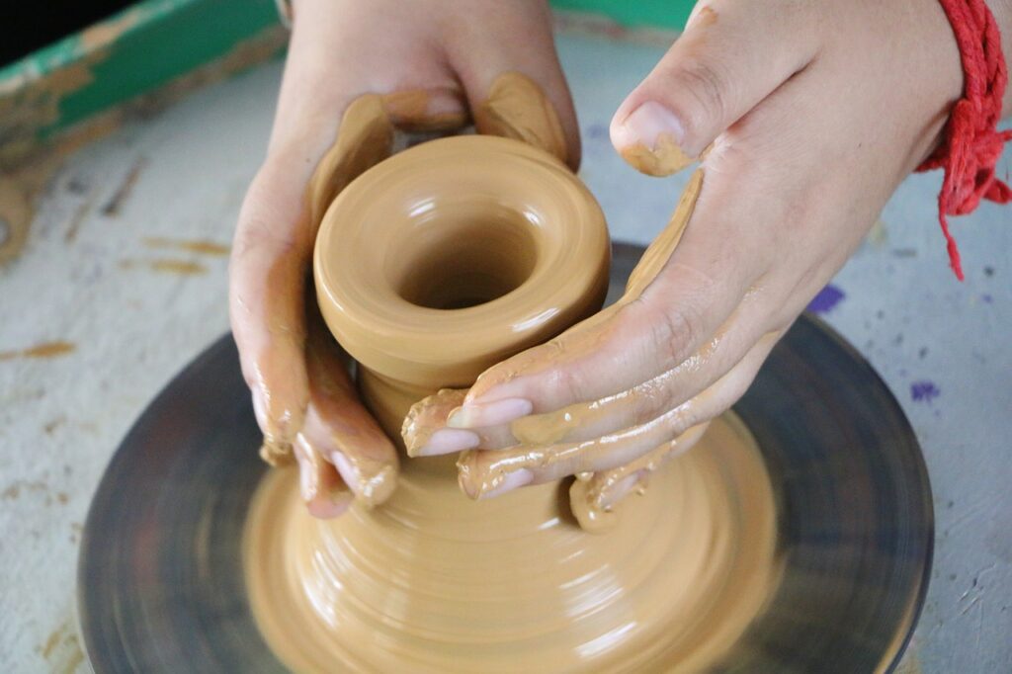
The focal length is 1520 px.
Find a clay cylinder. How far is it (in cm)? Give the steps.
Position in the image: (457, 263)
Opposite edges: (335, 336), (584, 187)
Size in pixels = √((584 - 335)² + (336 - 187)²) = 290 px
Physical size ≈ 8.3 cm
Distance from the camera = focal length × physical size / size in pixels = 1520 × 8.3 / 290 = 43.5 cm
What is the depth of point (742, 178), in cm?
41.8
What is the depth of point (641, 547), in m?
0.469
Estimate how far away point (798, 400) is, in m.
0.534
